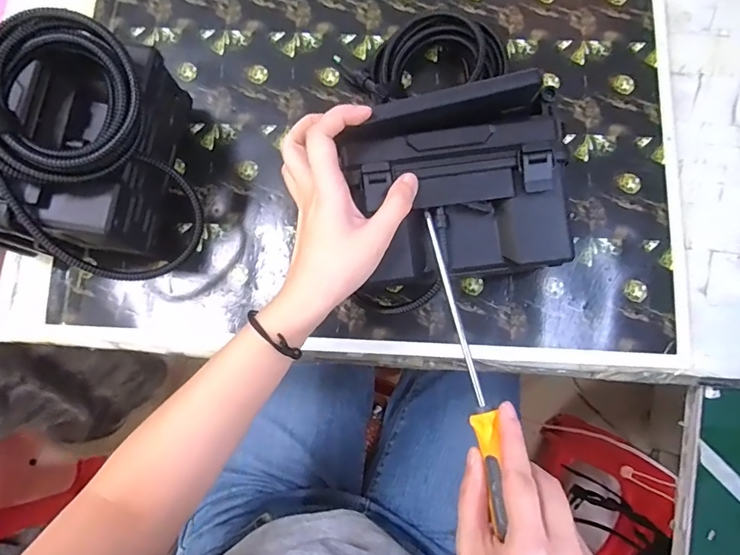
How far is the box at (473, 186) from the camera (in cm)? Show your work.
Opposite edges: (352, 193), (562, 144)
Actual span ≈ 15.9 cm
Span in pixels = sqrt((562 - 352)^2 + (193 - 144)^2) = 216 px
Focal length ≈ 470 px
Distance = focal length * actual span / span in pixels = 470 * 15.9 / 216 = 34.6 cm
